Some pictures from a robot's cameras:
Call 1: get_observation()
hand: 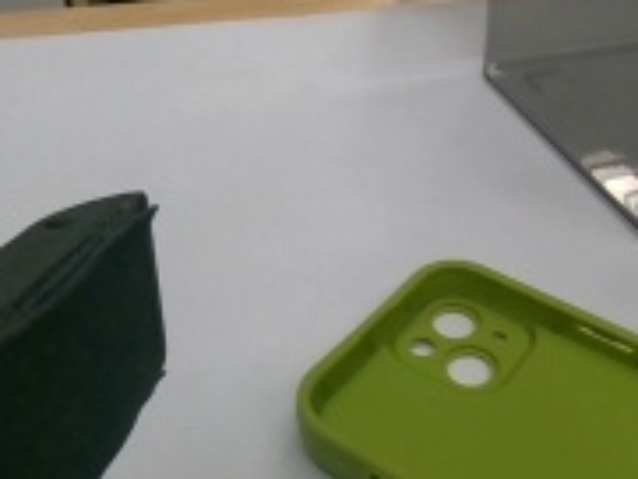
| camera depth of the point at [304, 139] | 31.6 cm |
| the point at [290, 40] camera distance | 39.6 cm |
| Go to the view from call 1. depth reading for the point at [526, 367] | 21.0 cm |
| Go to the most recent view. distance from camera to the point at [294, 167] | 30.0 cm |
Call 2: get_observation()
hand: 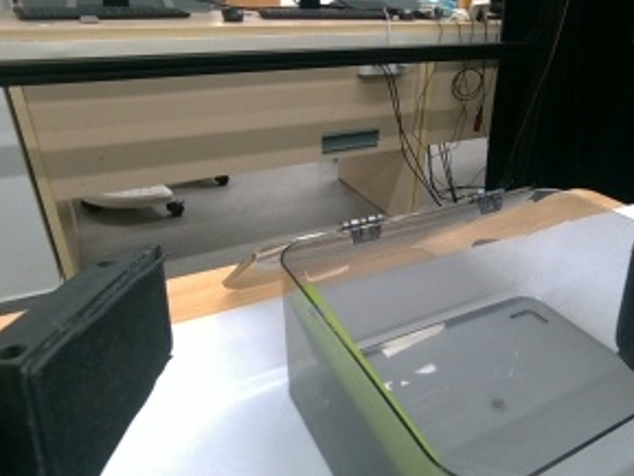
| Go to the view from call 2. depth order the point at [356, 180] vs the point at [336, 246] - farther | the point at [356, 180] |
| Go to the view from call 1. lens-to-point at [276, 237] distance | 26.5 cm |
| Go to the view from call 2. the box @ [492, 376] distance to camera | 31.4 cm |
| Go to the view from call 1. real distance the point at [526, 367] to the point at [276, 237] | 9.7 cm |
